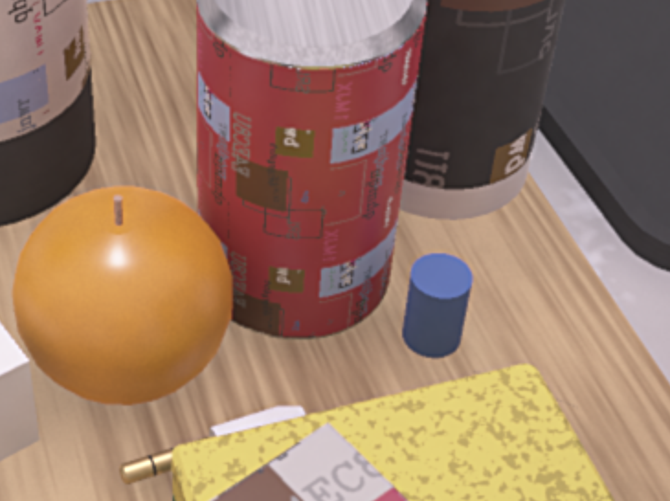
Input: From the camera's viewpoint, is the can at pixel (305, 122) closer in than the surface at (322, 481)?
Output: No
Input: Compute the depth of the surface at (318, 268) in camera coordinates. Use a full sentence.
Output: The surface at (318, 268) has a depth from the camera of 43.9 centimetres.
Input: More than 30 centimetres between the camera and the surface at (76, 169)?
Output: Yes
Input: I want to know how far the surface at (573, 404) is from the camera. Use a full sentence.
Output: The surface at (573, 404) is at a depth of 45.8 centimetres.
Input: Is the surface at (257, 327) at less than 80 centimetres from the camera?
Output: Yes
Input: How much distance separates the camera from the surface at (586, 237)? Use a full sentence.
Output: The camera is separated from the surface at (586, 237) by 51.1 centimetres.
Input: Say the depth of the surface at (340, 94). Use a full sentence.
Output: The camera is separated from the surface at (340, 94) by 38.9 centimetres.
